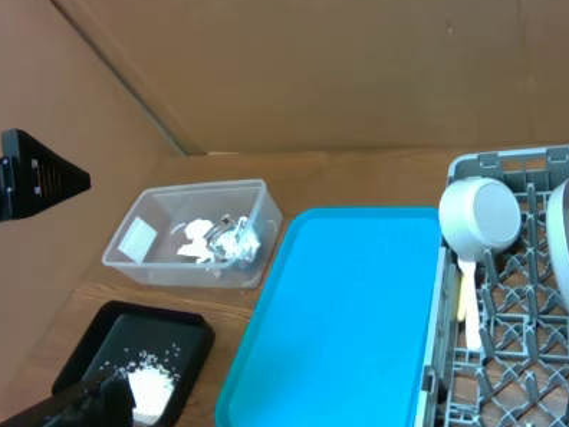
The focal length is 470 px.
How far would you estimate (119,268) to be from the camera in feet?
3.01

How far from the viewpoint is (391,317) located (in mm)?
676

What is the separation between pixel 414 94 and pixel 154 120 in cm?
70.2

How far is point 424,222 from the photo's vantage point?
751mm

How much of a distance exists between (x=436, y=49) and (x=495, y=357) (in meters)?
0.46

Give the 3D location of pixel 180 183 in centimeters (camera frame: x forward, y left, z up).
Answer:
(117.3, 24.6, 7.2)

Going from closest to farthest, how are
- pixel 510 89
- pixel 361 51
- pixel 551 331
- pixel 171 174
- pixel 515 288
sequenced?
pixel 551 331
pixel 515 288
pixel 510 89
pixel 361 51
pixel 171 174

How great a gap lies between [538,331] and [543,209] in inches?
7.51

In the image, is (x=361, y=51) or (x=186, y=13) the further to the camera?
(x=186, y=13)

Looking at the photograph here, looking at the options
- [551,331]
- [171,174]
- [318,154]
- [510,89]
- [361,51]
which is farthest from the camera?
[171,174]

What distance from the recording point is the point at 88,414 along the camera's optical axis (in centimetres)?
8.4

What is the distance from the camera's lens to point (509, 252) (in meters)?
0.63

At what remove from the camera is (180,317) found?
85.8 cm

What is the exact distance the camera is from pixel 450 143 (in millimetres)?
829

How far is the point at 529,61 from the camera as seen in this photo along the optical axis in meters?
0.64

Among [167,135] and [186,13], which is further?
[167,135]

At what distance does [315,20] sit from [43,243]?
0.72 metres

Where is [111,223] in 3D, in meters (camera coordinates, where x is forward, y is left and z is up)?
(1.169, 0.404, -0.025)

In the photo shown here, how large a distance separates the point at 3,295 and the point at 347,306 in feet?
2.27

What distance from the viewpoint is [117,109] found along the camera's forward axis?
117.6cm

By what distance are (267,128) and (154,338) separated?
0.48 m

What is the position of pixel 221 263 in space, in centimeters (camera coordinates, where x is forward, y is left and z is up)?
(77.9, 9.8, -8.2)

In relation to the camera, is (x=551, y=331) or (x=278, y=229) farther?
(x=278, y=229)
